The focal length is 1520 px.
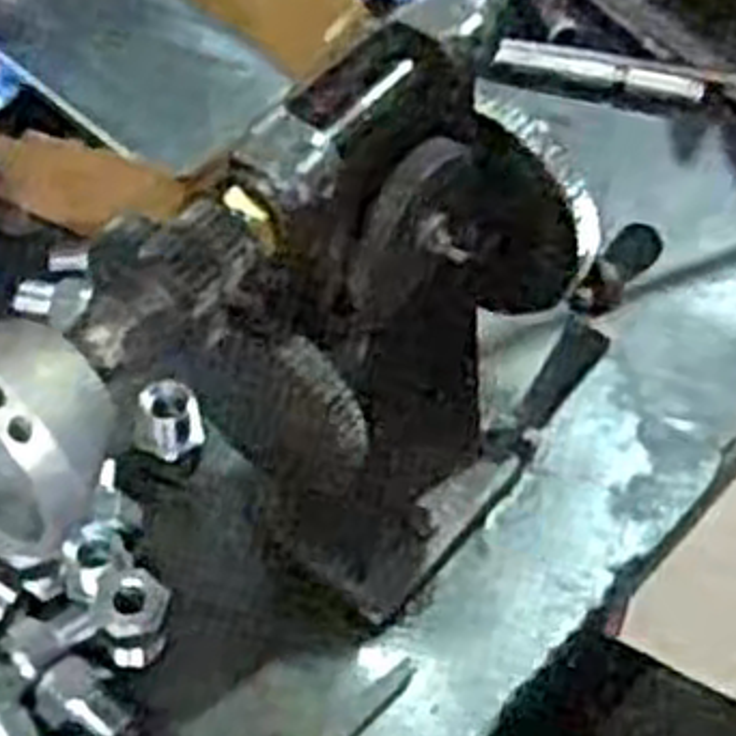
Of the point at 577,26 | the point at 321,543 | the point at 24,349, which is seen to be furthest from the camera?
the point at 577,26

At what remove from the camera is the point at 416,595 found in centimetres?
49.0

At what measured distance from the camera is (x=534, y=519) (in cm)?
51.2

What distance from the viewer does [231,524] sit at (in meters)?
0.491

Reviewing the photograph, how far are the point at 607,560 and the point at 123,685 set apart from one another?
166 mm

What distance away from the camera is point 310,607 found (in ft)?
1.586

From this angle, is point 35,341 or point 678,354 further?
point 678,354

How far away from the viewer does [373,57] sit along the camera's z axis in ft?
1.318

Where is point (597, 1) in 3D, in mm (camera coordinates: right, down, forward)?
(101, -162, 696)

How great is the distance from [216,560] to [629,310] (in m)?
0.191

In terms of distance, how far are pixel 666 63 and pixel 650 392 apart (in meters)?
0.175

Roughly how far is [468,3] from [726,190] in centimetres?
23.7

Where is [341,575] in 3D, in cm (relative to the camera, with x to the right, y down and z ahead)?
(-0.9, 6.7, 48.9)

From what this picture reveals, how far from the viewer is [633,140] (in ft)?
2.085

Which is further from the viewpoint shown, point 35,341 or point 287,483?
point 287,483

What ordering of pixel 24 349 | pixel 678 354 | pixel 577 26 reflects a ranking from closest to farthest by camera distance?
1. pixel 24 349
2. pixel 678 354
3. pixel 577 26

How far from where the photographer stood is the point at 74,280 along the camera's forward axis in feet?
1.812

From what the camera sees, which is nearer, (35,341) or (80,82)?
(35,341)

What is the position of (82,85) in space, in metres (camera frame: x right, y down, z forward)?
(-0.110, -0.109, 0.587)

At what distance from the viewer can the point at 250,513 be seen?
1.621 feet

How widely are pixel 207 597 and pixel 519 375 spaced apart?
14.8 centimetres

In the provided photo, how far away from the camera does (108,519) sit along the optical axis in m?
0.479
